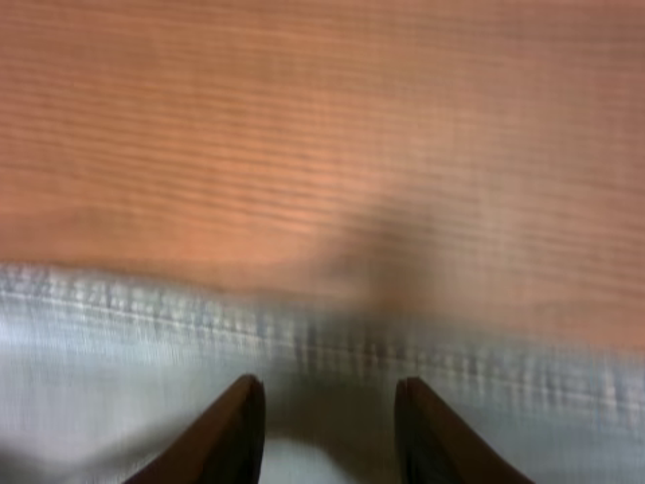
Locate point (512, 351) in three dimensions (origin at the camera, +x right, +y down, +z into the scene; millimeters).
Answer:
(62, 35, 140)

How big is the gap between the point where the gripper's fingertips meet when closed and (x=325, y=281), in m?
0.060

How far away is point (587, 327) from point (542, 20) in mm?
104

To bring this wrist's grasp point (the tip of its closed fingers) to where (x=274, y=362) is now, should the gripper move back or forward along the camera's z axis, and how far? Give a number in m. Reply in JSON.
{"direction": "forward", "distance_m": 0.056}

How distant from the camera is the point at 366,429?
14.5cm

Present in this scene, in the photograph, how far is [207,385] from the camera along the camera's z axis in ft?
0.505

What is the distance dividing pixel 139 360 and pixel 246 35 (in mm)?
127

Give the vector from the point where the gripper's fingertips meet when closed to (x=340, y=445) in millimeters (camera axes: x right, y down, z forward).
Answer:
(5, 34, 50)

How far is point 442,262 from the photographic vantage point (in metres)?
0.145

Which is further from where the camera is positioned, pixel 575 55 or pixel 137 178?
pixel 137 178

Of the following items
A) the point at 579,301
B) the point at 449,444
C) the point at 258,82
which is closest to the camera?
the point at 449,444

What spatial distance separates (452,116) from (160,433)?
0.151 metres

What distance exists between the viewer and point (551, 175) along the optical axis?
142mm

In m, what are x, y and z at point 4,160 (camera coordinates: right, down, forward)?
(-0.127, -0.033, 0.175)

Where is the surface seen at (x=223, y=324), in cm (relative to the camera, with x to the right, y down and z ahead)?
(-3.5, 2.9, 15.5)

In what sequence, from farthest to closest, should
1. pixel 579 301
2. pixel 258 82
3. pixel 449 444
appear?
pixel 258 82 > pixel 579 301 > pixel 449 444

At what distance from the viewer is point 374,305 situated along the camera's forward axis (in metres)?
0.148

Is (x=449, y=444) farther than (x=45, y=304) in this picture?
No

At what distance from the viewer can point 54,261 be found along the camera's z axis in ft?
0.549

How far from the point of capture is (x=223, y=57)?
16.4 centimetres

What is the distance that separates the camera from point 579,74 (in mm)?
144

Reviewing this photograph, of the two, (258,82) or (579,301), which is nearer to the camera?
(579,301)

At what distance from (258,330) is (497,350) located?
80 millimetres

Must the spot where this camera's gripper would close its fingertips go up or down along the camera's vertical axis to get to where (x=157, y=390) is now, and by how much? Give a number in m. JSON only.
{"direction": "down", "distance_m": 0.019}

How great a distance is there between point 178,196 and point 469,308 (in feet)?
0.363

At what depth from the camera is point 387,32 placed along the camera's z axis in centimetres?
15.5

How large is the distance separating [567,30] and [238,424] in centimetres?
15.9
